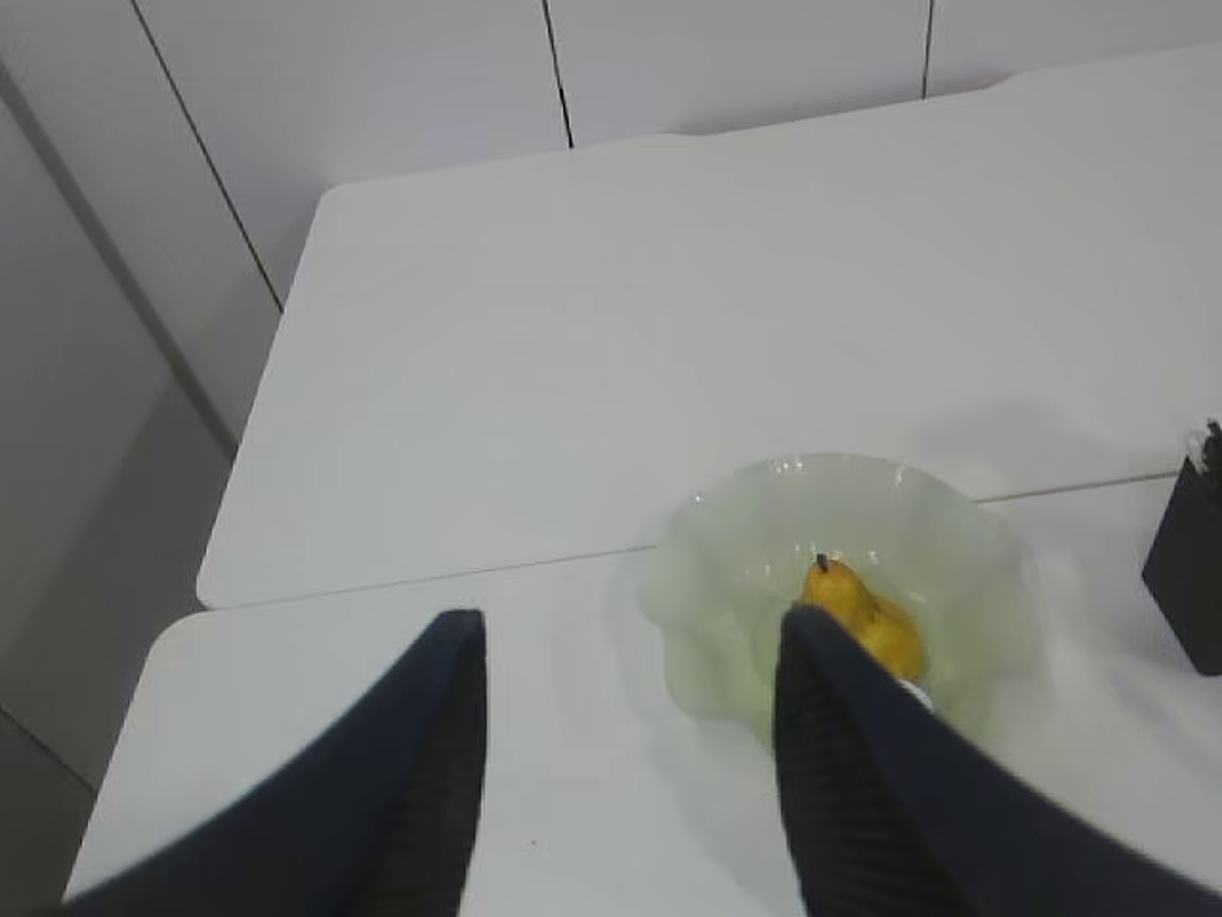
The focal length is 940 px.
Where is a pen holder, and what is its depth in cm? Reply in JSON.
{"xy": [1180, 572], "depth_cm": 52.7}
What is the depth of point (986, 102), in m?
1.031
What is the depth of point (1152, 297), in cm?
76.0
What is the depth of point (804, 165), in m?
0.994
